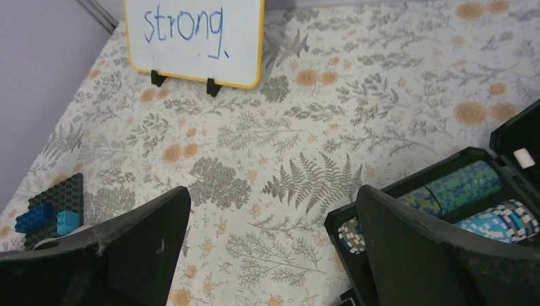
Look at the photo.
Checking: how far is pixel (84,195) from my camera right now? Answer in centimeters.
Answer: 58.2
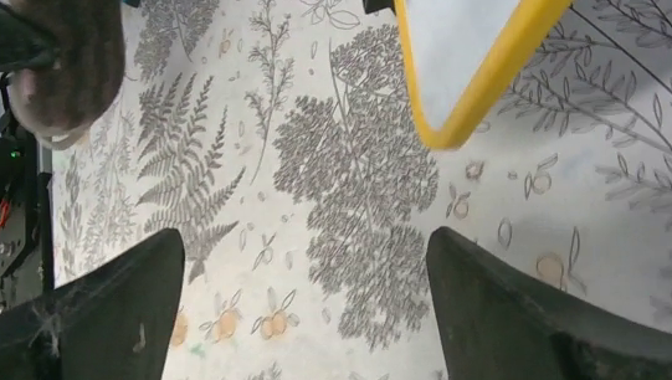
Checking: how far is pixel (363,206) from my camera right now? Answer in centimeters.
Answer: 21.8
